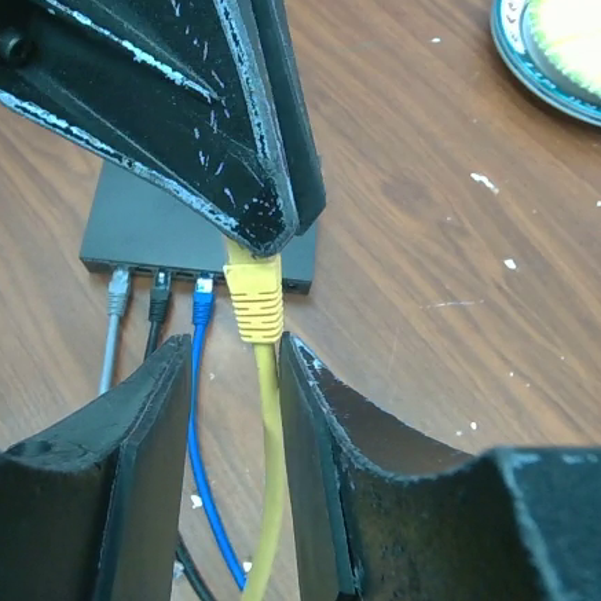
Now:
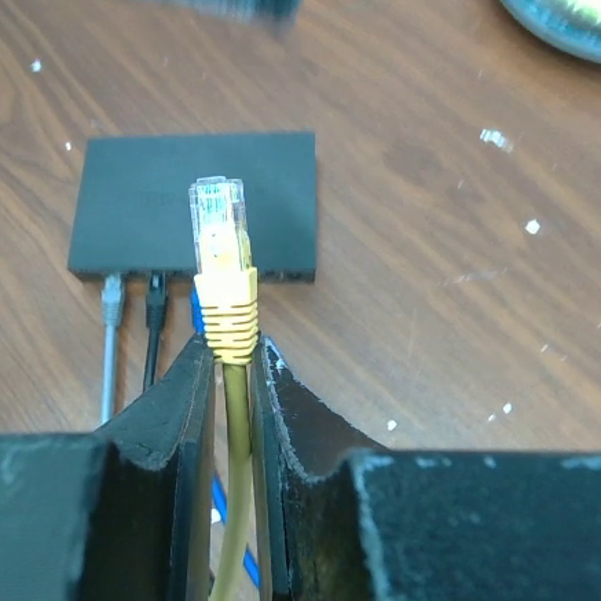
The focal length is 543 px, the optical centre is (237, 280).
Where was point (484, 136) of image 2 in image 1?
[474, 177]
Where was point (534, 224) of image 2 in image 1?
[511, 262]
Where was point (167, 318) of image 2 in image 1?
[168, 313]
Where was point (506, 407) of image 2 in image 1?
[473, 425]
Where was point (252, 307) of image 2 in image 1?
[277, 294]
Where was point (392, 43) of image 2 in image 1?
[398, 82]
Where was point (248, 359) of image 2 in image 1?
[276, 341]
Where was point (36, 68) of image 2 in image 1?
hidden
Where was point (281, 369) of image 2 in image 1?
on the gripper
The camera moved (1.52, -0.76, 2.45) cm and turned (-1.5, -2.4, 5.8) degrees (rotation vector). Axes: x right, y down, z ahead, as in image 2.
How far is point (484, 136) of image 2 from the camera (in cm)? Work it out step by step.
Match in image 1: (474, 177)
Lens distortion: small
Without the rotation = (474, 177) rotated by (1.5, 2.4, -5.8) degrees = (490, 135)
Disparity in x = 490 - 484 = 6 px, too small to triangulate
Estimated depth ≈ 37.5 cm
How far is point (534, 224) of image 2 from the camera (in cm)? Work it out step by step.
Match in image 1: (511, 262)
Lens distortion: small
Without the rotation = (511, 262) rotated by (1.5, 2.4, -5.8) degrees = (537, 218)
Disparity in y = 218 - 224 = -6 px, too small to triangulate
Estimated depth ≈ 35.0 cm
